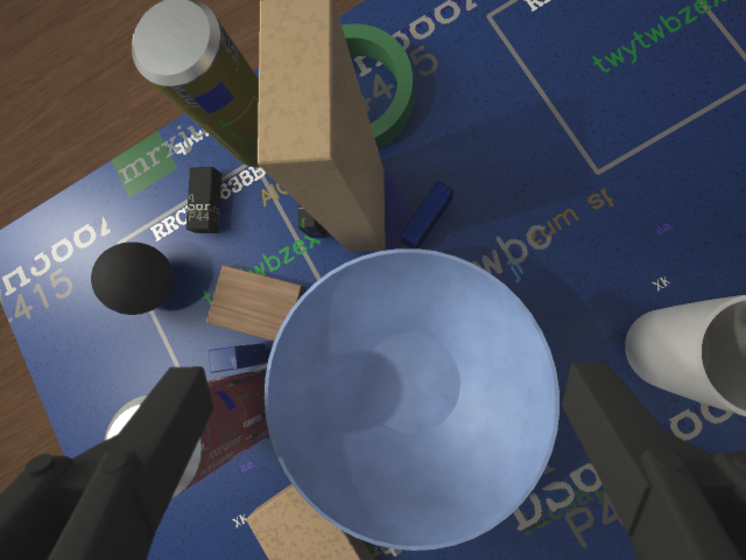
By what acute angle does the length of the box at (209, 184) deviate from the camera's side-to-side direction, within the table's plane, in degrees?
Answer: 89°
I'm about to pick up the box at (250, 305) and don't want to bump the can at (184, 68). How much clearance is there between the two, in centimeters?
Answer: 8.5cm
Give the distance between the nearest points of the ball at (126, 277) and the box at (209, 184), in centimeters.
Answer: 2.6cm
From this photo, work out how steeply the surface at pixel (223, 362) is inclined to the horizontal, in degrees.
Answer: 0°
